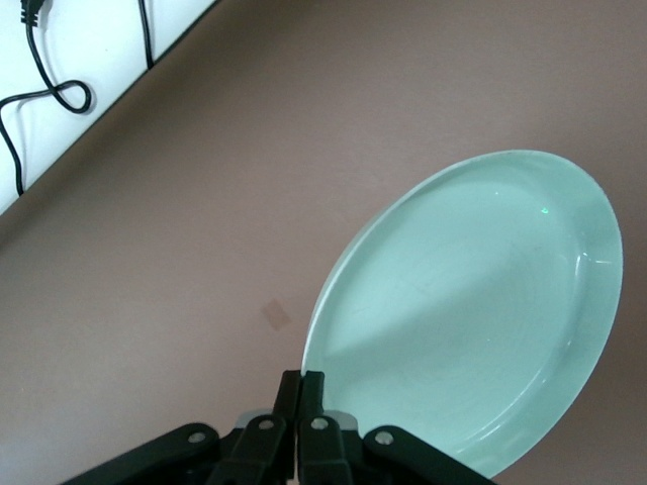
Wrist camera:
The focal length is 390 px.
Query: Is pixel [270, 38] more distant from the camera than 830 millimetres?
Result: nope
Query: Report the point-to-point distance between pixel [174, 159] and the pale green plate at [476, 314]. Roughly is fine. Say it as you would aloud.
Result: three hundred forty-five millimetres
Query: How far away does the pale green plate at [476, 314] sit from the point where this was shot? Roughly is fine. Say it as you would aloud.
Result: one hundred eighty millimetres
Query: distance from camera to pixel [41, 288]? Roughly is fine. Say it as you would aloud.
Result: five hundred millimetres
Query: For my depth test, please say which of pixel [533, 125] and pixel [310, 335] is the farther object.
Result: pixel [533, 125]
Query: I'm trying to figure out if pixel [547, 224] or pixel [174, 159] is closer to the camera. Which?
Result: pixel [547, 224]
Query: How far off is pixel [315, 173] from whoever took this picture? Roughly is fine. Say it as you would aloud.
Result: three hundred sixty-six millimetres
